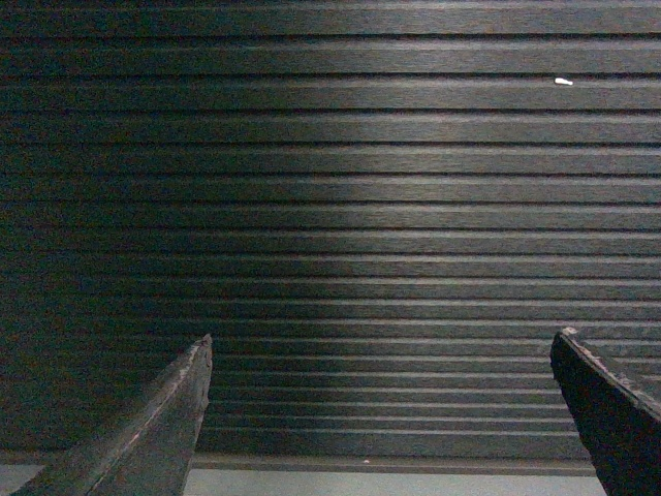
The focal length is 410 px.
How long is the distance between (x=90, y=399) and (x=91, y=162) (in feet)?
0.80

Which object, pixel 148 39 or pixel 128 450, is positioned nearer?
pixel 128 450

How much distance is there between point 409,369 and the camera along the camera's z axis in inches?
15.63

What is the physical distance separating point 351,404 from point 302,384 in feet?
0.18

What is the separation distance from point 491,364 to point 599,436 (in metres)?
0.33

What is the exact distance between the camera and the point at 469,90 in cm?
26.9

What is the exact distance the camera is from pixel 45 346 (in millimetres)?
382

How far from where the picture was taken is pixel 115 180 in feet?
0.99

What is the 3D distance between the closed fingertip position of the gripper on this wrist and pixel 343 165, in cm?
21.2

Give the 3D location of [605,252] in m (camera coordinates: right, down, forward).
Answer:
(0.215, -0.003, 0.331)

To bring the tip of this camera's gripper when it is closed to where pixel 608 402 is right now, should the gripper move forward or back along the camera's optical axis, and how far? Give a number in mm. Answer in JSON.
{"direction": "back", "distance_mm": 23}

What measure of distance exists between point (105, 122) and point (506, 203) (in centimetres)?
29.3

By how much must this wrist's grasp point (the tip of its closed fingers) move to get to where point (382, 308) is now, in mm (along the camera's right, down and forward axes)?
(30, 23, 260)

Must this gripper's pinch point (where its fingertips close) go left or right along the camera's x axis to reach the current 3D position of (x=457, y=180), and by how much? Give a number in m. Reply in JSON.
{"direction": "right", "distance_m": 0.078}

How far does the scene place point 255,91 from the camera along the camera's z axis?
0.27 m

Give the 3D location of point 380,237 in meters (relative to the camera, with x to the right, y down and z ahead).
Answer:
(0.034, -0.015, 0.327)

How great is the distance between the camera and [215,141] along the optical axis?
0.943 ft

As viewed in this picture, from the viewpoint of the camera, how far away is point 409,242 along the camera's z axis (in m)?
0.33

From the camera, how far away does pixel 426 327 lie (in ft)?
1.22

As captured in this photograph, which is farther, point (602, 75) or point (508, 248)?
point (508, 248)

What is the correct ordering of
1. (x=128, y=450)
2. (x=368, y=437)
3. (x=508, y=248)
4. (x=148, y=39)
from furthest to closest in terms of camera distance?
(x=368, y=437) → (x=508, y=248) → (x=148, y=39) → (x=128, y=450)

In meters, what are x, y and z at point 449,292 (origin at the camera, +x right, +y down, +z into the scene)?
(0.095, 0.031, 0.353)

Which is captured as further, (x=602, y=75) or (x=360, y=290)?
(x=360, y=290)

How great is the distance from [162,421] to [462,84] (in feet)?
0.87

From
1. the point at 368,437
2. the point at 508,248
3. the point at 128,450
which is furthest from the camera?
the point at 368,437

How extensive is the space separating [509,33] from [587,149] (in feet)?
0.32

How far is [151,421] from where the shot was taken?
0.242 ft
